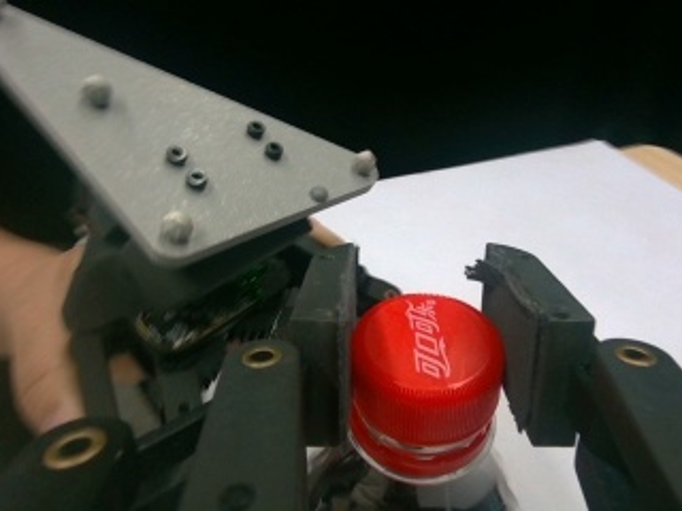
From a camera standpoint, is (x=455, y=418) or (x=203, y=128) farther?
(x=203, y=128)

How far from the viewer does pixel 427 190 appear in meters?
0.501

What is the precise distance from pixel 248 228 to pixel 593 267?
365 mm

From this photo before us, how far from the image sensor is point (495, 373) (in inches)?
3.15

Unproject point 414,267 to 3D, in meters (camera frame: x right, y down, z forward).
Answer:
(0.065, 0.010, 0.402)

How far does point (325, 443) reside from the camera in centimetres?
7.7

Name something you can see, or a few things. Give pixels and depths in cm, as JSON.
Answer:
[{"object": "red ribbed screw cap", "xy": [429, 369], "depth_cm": 7.9}]

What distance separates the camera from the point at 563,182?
492mm

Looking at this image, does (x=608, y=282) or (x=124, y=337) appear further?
(x=608, y=282)

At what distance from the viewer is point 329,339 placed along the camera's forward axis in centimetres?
7.2

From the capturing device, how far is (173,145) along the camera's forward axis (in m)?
0.105

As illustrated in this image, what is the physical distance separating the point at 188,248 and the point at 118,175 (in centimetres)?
2.2

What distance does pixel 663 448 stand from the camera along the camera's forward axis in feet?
0.158

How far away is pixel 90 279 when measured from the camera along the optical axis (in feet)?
0.395

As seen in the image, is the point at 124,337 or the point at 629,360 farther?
the point at 124,337

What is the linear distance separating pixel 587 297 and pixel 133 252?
0.342 m

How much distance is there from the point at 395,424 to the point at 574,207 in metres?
0.445

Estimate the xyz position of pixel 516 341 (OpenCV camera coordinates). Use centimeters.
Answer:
(3.1, 1.5, 7.9)
